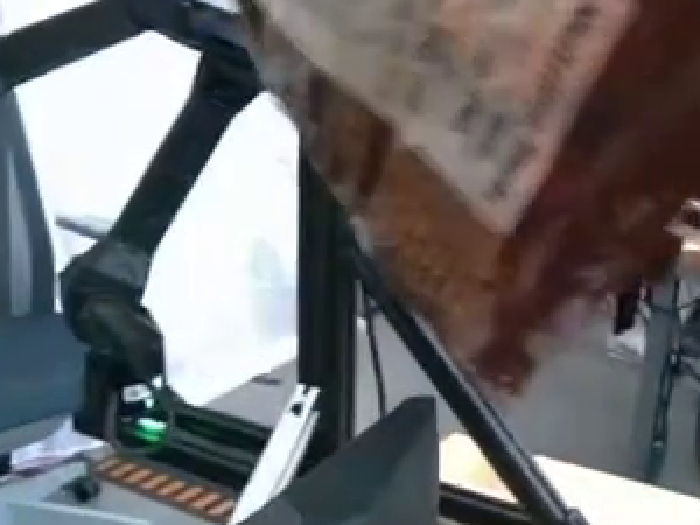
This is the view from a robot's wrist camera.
[request] what depth is the spot at (26, 236) at
Use cm. Use a full sentence.
[reply] The depth at the spot at (26, 236) is 174 centimeters.
[request] what depth is the spot at (397, 428) at
Use cm. Use a full sentence.
[reply] The depth at the spot at (397, 428) is 9 centimeters.
[request] what depth is the spot at (113, 162) at
Use cm. Use a full sentence.
[reply] The depth at the spot at (113, 162) is 209 centimeters.
